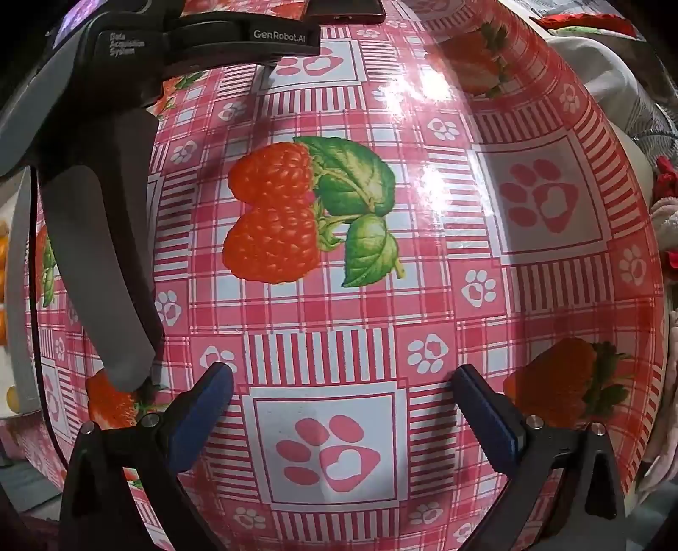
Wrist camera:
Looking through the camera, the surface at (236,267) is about 11.1 cm away.
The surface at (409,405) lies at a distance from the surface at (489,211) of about 10.3 cm.
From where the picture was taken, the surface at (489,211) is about 11.4 cm away.
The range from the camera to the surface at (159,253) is 11.2 cm.
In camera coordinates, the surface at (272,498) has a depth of 10.2 cm.
